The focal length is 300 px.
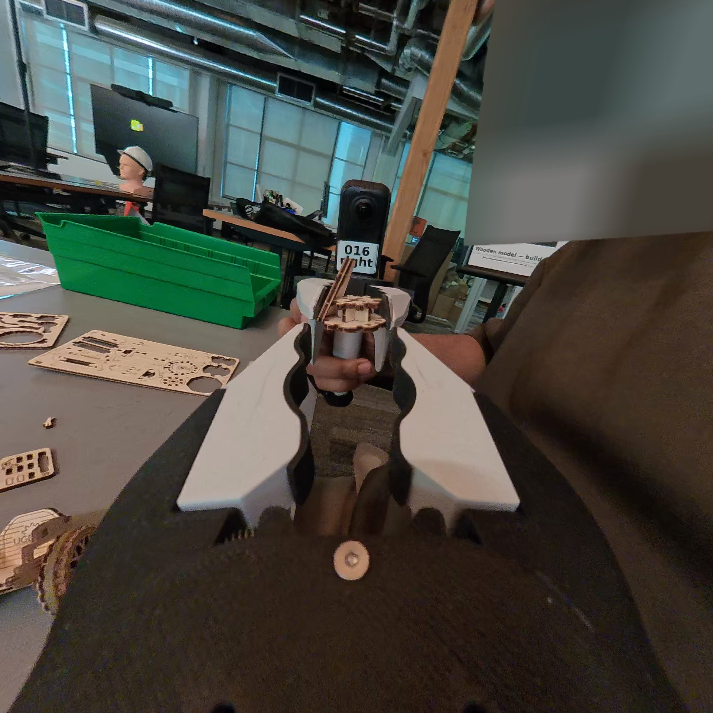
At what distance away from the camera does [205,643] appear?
4.1cm

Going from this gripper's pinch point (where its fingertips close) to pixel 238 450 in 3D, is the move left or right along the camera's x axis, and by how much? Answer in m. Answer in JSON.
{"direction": "left", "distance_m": 0.029}

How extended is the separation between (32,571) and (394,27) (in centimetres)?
456.1

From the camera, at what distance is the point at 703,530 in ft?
0.42

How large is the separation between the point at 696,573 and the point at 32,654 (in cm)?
27.7

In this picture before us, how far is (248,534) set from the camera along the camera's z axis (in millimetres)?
65

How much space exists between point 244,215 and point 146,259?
4.767ft

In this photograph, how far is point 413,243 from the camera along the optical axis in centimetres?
482.0

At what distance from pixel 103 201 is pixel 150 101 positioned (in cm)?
320.9

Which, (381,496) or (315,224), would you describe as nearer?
(381,496)

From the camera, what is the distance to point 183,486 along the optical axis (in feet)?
0.21

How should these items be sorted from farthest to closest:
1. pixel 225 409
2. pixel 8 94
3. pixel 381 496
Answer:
pixel 8 94 > pixel 381 496 > pixel 225 409

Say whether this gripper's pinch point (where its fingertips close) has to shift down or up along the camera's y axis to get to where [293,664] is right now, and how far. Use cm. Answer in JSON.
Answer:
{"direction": "down", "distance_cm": 5.5}

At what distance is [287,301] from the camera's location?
1.84m

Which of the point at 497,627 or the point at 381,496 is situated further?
the point at 381,496

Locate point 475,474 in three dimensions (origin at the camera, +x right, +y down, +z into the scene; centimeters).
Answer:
(2.7, 2.7, 6.8)

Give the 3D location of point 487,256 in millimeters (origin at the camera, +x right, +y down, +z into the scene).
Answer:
(313, -240, 717)

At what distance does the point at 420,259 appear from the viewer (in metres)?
2.17

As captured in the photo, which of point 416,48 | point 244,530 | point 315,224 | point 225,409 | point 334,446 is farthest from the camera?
point 416,48

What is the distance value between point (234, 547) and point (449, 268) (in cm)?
482.5

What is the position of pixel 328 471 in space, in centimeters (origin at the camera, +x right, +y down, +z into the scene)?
(-11.4, 47.2, 123.4)

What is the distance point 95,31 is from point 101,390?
730.2cm

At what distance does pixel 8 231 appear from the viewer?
8.578 feet

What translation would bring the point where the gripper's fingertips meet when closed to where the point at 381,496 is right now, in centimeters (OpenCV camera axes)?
(1.9, 12.1, 7.6)

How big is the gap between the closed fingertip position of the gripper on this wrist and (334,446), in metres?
1.30

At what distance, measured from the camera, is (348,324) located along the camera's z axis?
0.15 metres

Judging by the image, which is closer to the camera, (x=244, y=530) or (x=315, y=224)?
(x=244, y=530)
